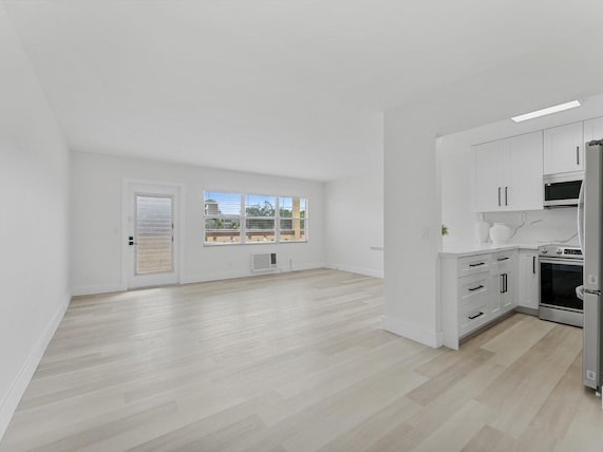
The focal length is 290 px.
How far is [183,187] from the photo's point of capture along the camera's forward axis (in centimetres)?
597

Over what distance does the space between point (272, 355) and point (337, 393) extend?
2.65 ft

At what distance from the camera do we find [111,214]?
17.4ft

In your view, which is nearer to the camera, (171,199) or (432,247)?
(432,247)

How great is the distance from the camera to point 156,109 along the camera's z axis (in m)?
3.18

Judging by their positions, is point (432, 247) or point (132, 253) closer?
point (432, 247)

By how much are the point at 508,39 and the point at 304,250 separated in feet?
20.7

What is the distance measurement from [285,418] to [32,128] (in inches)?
116

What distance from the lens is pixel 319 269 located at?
25.2 ft

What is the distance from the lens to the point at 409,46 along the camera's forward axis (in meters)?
2.02

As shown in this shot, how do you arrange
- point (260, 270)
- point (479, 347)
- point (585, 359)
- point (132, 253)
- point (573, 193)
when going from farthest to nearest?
point (260, 270)
point (132, 253)
point (573, 193)
point (479, 347)
point (585, 359)

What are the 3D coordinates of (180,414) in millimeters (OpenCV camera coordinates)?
(-753, 1176, 1831)

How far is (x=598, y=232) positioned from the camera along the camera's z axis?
1.92m

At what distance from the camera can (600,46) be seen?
1765mm

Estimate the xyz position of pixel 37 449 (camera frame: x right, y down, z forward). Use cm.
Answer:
(-138, 117, 156)

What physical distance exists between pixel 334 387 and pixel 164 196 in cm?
508

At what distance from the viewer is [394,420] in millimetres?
1726

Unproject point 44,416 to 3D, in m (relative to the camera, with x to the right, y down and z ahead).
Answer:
(-1.58, 1.18, 1.84)

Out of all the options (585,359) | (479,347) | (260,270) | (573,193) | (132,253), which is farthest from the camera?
(260,270)

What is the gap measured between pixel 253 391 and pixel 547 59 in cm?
314

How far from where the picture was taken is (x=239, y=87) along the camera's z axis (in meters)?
2.66

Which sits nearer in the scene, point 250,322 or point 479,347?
point 479,347

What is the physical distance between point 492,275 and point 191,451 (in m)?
3.34
